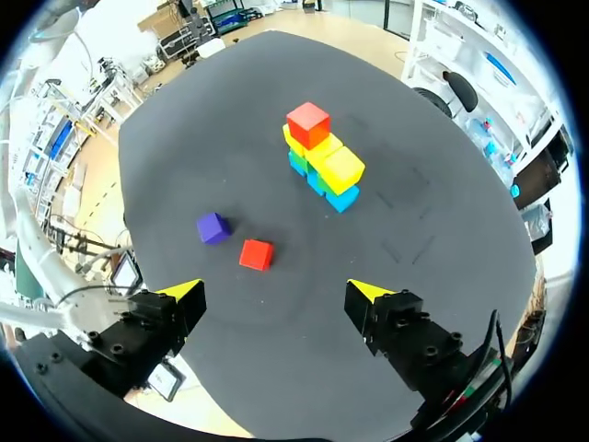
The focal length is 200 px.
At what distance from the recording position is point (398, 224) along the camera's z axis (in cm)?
22.8

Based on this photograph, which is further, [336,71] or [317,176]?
[336,71]

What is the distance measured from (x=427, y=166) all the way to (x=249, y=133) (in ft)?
1.008

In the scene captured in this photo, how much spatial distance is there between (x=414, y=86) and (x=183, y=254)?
177.0 centimetres

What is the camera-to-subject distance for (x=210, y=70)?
0.431m

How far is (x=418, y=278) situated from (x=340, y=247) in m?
0.121

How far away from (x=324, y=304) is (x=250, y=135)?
282mm

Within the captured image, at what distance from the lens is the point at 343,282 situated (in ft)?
0.720

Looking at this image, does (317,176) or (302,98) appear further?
(302,98)

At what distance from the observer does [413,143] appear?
0.855 feet

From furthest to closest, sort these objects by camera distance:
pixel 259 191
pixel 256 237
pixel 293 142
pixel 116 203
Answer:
1. pixel 116 203
2. pixel 259 191
3. pixel 256 237
4. pixel 293 142

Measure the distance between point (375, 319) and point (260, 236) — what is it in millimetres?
198

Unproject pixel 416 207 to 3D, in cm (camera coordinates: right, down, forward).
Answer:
(19.3, -1.0, 23.0)

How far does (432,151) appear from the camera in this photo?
0.250m

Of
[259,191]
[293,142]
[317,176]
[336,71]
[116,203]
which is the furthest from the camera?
[116,203]

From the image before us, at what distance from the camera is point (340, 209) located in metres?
0.240

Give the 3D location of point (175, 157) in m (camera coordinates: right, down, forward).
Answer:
(-0.208, -0.111, 0.330)

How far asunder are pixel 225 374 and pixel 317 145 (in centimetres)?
31.8

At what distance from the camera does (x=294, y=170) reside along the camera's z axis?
0.906 feet

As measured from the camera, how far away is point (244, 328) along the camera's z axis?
22.0 centimetres

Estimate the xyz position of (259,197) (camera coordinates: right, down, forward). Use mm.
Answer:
(-30, -24, 272)

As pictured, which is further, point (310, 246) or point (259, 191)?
point (259, 191)

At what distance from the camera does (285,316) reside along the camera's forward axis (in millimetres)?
218
